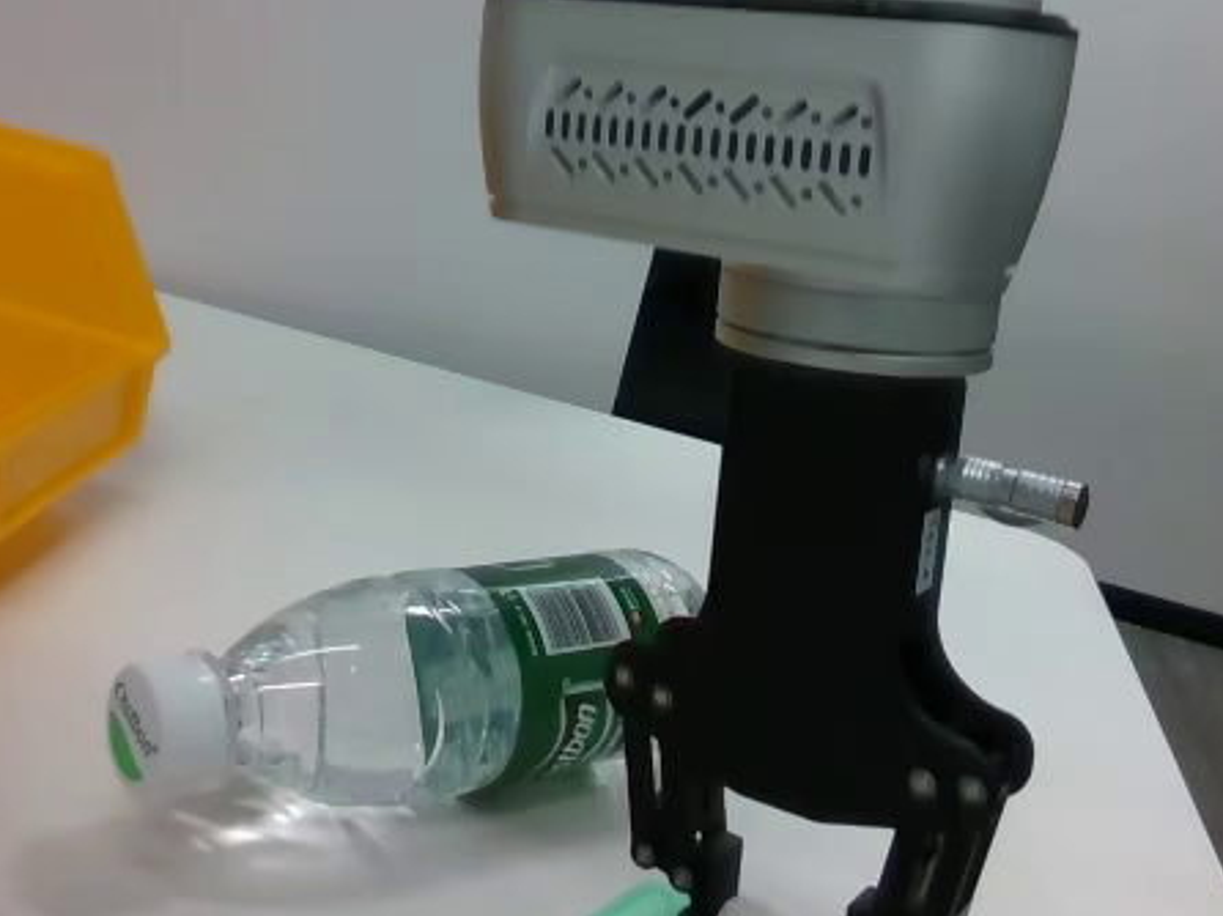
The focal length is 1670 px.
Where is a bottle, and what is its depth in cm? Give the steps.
Location: (440, 681)
Opposite edges: (395, 573), (418, 797)
Size in pixels = sqrt((418 - 395)^2 + (797 - 573)^2) = 225 px
Real size: about 5.7 cm
Depth = focal length * real size / size in pixels = 1670 * 5.7 / 225 = 42.3 cm
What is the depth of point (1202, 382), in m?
2.401
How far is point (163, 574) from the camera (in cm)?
54.6
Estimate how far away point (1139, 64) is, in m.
2.272
